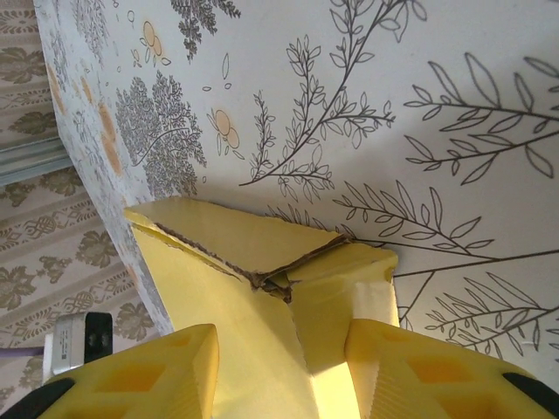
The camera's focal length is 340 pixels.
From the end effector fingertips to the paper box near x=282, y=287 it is 2 cm.
